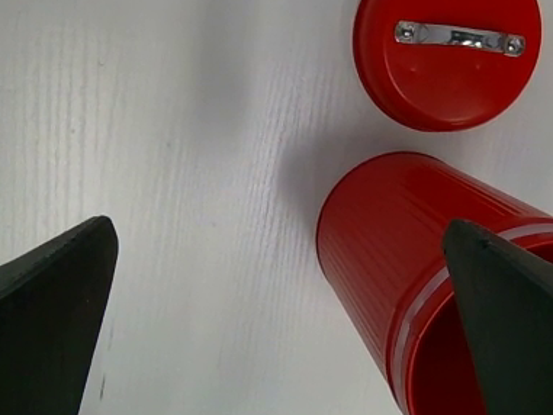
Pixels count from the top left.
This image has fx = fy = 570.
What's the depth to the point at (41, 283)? 106 millimetres.
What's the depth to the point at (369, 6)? 302 millimetres.
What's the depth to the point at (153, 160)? 322 millimetres.
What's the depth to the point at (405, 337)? 209 millimetres.
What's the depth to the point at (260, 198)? 337 millimetres.
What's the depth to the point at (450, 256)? 150 millimetres.
